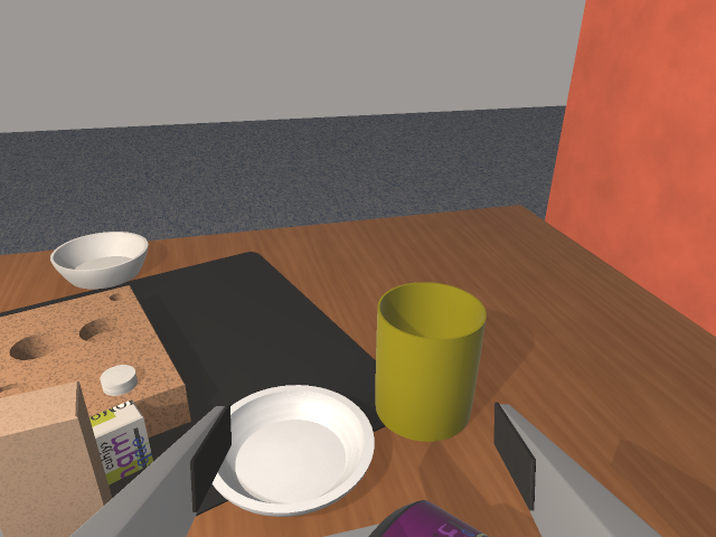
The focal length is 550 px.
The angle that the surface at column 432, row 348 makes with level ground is 90°.
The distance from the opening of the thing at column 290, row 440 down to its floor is 0.013 m.
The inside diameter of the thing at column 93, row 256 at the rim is 0.075 m.
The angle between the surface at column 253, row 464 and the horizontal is 0°.
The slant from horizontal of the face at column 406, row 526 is 12°.
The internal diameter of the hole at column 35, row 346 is 0.029 m.
